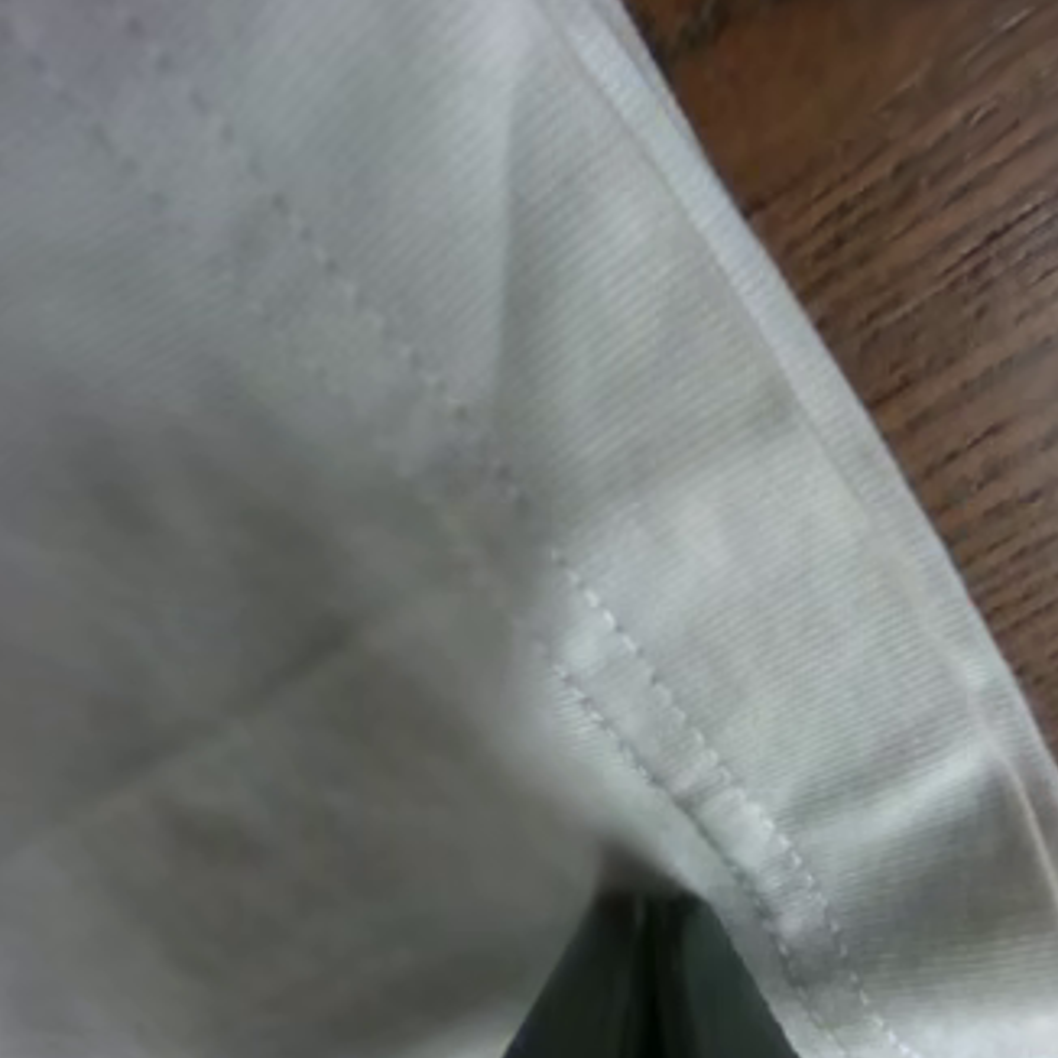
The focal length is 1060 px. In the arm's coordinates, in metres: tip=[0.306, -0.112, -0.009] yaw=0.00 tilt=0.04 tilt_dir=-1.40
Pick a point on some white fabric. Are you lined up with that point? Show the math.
White fabric: at (283, 556)
Spot straight below the gripper: (644, 939)
Error right in the picture ≈ -0.027 m
Error up in the picture ≈ 0.040 m
Picture right, in the arm's axes = (cos(yaw), sin(yaw)) = (cos(0.00), sin(0.00)) = (1.000, 0.000)
Picture up, in the arm's axes = (-sin(yaw), cos(yaw)) = (0.000, 1.000)
Move = error right × picture right + error up × picture up = -0.027 × (1.000, 0.000) + 0.040 × (0.000, 1.000) = (-0.027, 0.040) m
New position = tip + move = (0.306, -0.112) + (-0.027, 0.040) = (0.279, -0.072) m
Length of the move = √((-0.027)² + 0.040²) = 0.048 m
Lined up (within 0.02 m)? 0.048 ≥ 0.02, so no
